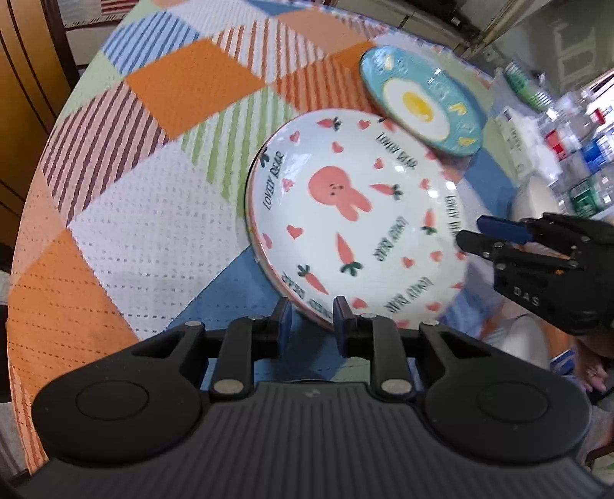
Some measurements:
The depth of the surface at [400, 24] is 0.992 meters.
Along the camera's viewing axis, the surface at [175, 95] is 0.243 meters out.
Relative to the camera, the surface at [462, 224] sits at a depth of 0.239 meters.
